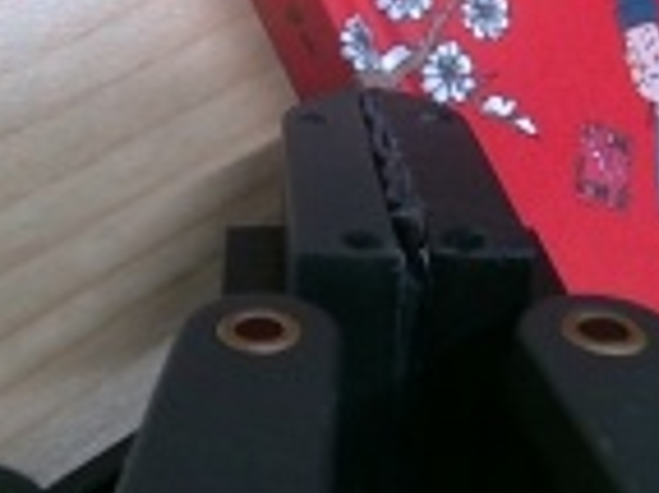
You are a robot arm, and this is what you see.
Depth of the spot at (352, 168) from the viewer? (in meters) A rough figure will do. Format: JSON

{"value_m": 0.08}

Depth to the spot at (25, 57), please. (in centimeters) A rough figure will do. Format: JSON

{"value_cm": 9}

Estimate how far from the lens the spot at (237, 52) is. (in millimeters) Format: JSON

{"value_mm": 103}

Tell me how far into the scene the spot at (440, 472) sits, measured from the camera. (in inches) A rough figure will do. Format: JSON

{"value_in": 3}

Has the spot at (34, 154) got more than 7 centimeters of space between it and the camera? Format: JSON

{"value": true}

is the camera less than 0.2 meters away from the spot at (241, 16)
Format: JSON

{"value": true}

